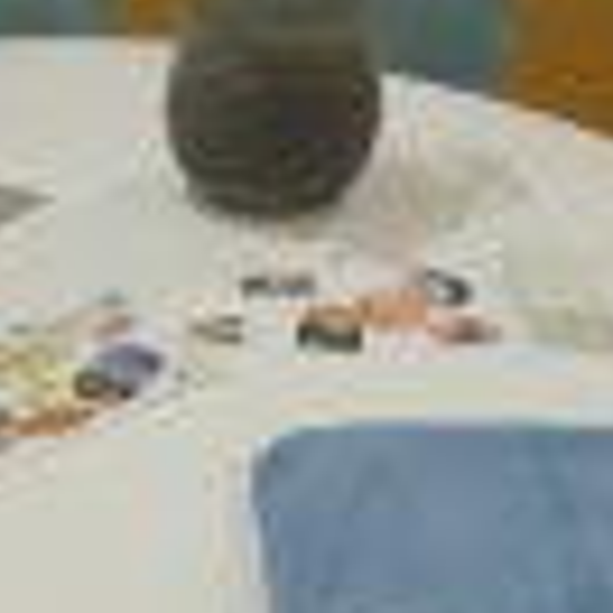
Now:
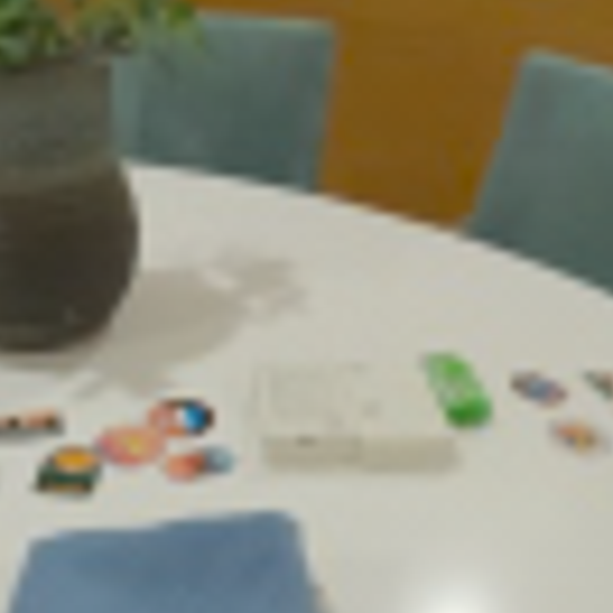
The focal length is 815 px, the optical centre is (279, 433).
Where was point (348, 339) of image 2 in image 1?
[582, 236]
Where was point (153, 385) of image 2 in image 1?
[401, 256]
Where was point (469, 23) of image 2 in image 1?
out of view
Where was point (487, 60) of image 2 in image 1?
out of view
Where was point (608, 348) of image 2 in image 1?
out of view
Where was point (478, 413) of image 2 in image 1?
out of view
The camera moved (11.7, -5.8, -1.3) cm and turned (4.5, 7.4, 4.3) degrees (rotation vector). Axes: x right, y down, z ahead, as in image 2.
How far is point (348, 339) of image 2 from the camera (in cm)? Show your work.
In image 1: (582, 236)
Lens distortion: too large to triangulate
Estimated depth ≈ 81.1 cm
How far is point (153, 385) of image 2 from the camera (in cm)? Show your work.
In image 1: (401, 256)
Lens distortion: small
Without the rotation = (401, 256) rotated by (-4.5, -7.4, -4.3) degrees = (283, 319)
Disparity in x = 283 - 153 = 130 px
Pixels from centre = 283 - 279 = 4 px
Depth = (focal length * move right - pixels from centre * move ahead) / disparity = (815 * 11.7 - 4 * (-1.3)) / 130 = (9535.5 - (-5.2)) / 130 = 9540.7 / 130 = 73.4 cm
